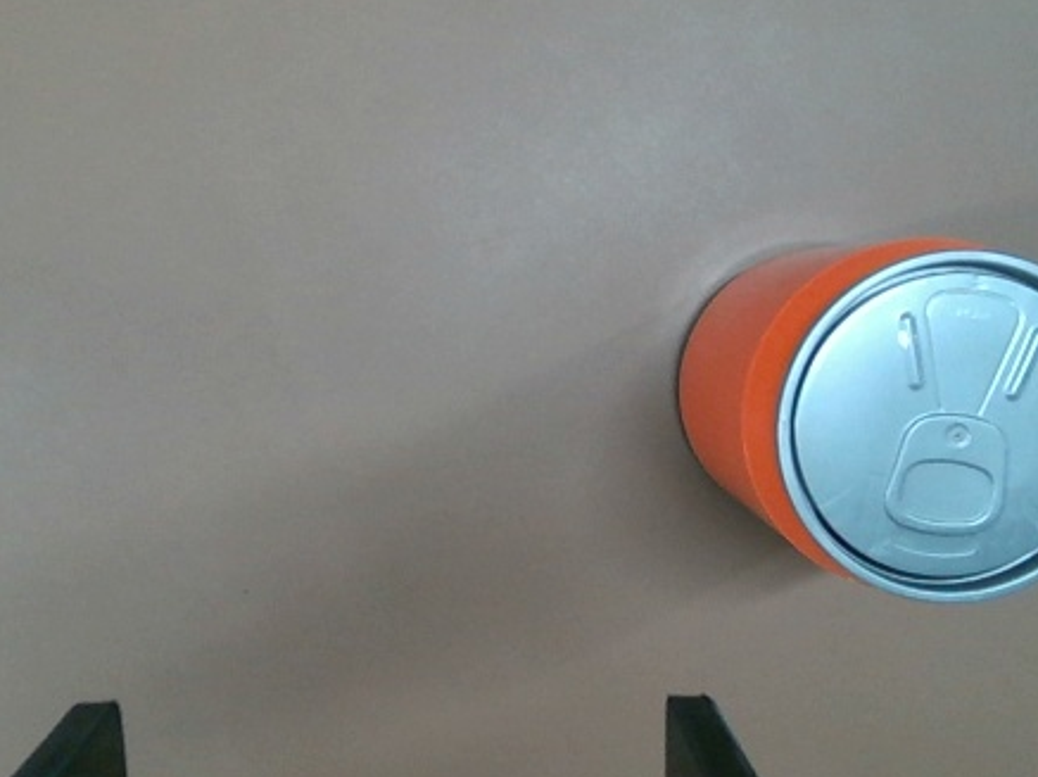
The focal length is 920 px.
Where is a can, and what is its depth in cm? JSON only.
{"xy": [918, 402], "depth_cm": 43.9}
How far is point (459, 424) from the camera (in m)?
0.642
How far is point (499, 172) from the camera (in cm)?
62.1
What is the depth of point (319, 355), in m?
0.643
